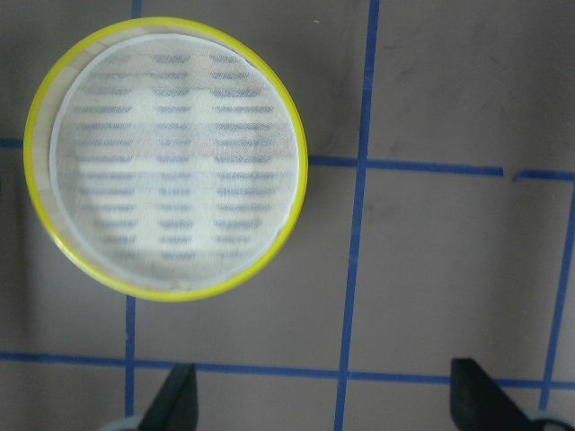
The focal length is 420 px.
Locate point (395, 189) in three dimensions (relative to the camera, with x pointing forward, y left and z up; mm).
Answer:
(450, -112, 26)

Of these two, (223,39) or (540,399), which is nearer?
(223,39)

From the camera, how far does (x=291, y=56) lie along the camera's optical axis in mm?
430

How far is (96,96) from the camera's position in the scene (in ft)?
1.140

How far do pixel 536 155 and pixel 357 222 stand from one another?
0.206 metres

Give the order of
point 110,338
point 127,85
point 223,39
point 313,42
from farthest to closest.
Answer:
point 110,338, point 313,42, point 127,85, point 223,39

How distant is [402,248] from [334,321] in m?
0.112

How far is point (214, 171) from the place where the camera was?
358mm

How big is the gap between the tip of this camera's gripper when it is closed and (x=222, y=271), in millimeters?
214

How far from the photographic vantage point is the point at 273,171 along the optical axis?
35.7 centimetres

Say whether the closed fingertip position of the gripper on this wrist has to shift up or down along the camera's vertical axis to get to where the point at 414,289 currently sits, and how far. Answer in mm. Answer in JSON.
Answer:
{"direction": "down", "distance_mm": 26}

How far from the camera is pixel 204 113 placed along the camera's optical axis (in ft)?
1.154

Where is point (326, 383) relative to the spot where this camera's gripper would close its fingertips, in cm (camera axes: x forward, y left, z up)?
(32.2, -2.8, -13.9)

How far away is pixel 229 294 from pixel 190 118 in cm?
20.7

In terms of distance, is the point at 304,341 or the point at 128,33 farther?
the point at 304,341

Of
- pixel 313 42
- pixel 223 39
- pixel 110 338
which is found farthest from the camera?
pixel 110 338

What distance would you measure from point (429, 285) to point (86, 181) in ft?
1.198

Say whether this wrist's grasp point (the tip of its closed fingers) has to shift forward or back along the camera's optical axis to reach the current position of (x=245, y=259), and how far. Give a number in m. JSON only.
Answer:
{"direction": "forward", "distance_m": 0.198}

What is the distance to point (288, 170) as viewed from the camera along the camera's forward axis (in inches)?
14.03

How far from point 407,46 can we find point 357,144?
0.368 feet

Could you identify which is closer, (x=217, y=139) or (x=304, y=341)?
(x=217, y=139)

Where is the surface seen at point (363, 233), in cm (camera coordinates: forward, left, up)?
(45.7, -7.8, -2.3)

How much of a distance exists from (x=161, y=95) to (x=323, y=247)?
0.228 metres

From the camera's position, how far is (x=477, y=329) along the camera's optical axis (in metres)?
0.474

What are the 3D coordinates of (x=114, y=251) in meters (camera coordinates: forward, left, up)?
(0.365, 0.157, -0.034)

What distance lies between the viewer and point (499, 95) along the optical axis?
0.438m

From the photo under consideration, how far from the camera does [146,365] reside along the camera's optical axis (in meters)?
0.476
